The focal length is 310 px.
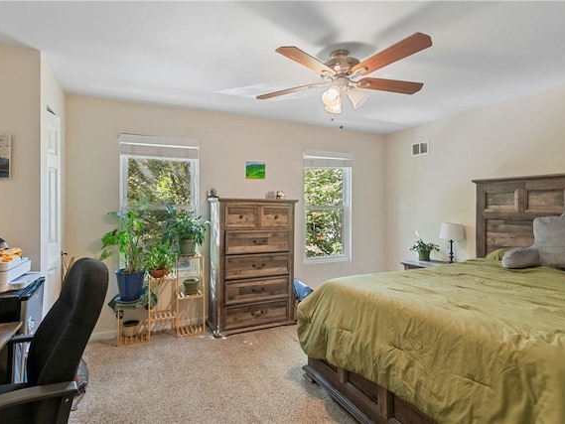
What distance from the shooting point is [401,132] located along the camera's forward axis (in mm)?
4490

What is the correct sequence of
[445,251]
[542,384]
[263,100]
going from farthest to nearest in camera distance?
1. [445,251]
2. [263,100]
3. [542,384]

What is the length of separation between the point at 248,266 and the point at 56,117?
87.6 inches

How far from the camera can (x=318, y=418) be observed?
1.96 meters

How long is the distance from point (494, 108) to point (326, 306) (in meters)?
2.89

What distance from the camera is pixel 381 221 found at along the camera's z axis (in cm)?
476

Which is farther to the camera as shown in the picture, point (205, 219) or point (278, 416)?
point (205, 219)

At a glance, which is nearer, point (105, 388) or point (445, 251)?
point (105, 388)

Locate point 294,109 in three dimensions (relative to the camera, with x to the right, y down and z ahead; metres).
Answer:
(0.13, -1.15, 3.52)

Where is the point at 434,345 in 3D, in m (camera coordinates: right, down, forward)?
(0.70, 0.62, 1.46)

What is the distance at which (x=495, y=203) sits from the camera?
326 cm

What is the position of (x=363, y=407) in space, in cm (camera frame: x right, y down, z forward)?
(49, 117, 188)

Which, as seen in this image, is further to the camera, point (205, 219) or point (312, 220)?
point (312, 220)

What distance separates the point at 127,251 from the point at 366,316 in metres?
2.38

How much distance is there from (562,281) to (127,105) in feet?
13.1

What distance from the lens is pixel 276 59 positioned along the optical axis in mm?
2308

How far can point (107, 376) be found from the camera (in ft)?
7.92

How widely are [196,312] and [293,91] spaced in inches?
103

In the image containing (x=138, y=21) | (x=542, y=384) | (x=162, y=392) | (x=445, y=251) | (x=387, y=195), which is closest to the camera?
(x=542, y=384)

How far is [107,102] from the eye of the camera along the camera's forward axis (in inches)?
125

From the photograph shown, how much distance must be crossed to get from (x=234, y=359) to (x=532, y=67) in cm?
341

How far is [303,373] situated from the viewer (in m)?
2.50

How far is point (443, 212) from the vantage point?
391 cm
